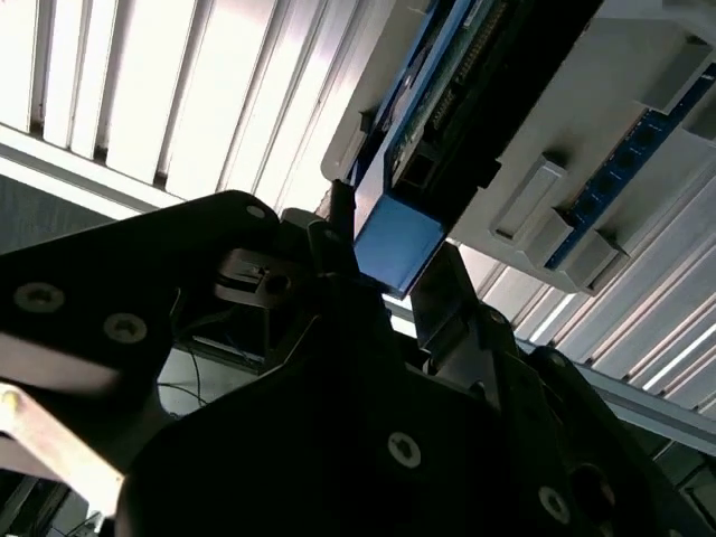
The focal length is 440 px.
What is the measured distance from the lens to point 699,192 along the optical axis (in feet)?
0.920

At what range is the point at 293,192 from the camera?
291 millimetres

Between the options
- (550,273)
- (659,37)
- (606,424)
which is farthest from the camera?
(550,273)

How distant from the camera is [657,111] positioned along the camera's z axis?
23.8cm

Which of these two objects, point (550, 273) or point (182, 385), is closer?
point (550, 273)

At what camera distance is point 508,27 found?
0.105 metres

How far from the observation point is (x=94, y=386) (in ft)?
0.205

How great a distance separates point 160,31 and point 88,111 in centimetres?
6.9

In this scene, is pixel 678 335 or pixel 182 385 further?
pixel 182 385

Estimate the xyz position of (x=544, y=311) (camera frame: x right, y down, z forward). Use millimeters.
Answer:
(141, 34, 333)

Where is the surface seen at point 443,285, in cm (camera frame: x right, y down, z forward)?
(2.7, 0.6, 13.7)

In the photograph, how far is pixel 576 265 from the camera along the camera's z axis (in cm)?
29.5

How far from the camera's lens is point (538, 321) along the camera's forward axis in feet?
1.107

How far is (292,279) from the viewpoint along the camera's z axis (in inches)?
4.13

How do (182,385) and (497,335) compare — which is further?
(182,385)

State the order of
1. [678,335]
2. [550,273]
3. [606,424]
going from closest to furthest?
[606,424], [550,273], [678,335]

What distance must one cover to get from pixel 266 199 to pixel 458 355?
211 millimetres

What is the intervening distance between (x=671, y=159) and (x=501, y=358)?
0.248 meters

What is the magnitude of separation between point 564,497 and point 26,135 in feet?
1.109

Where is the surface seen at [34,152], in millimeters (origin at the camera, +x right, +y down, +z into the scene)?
(-207, -73, 281)

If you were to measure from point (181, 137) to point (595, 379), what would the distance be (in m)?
0.366

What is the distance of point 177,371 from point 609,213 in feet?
4.063

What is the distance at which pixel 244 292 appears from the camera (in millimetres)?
103
